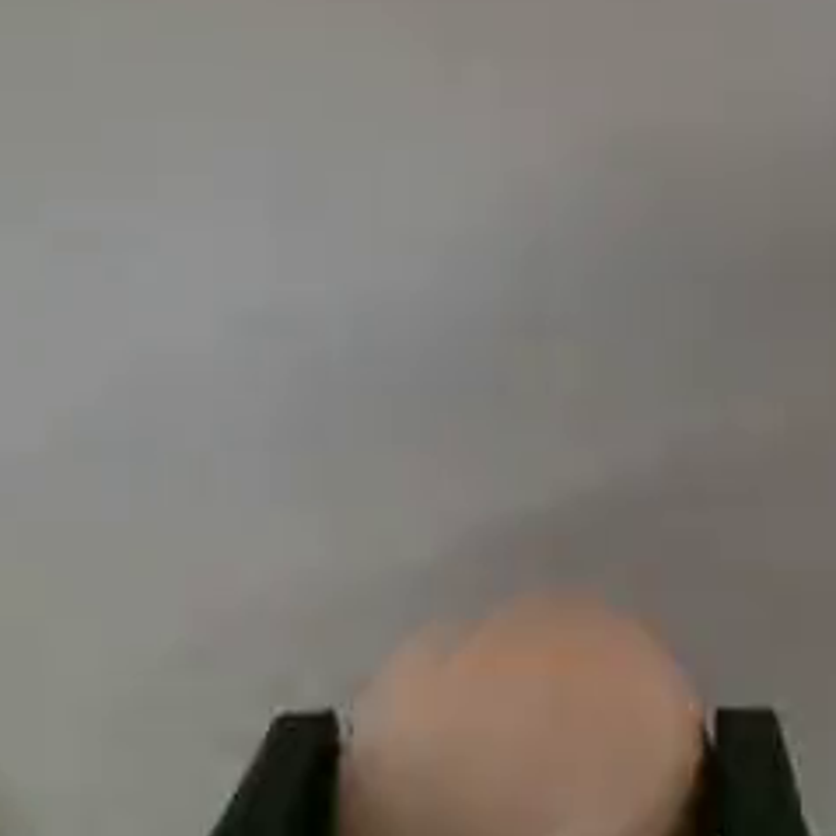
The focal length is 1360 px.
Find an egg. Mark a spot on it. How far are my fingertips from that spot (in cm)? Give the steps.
Where the fingertips would meet: pixel (535, 764), depth: about 15.6 cm
Egg: pixel (522, 757), depth: about 13.1 cm
Ahead = object depth - fingertip depth = 13.1 - 15.6 = -2.5 cm
Right of the fingertips: about 0.0 cm
Down from the fingertips: about -0.9 cm
Straight-line distance = sqrt(ahead^2 + right^2 + down^2) = sqrt((-2.5)^2 + 0.0^2 + (-0.9)^2) = 2.7 cm
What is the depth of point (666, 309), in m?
0.273
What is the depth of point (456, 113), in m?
0.281
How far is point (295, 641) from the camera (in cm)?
32.2
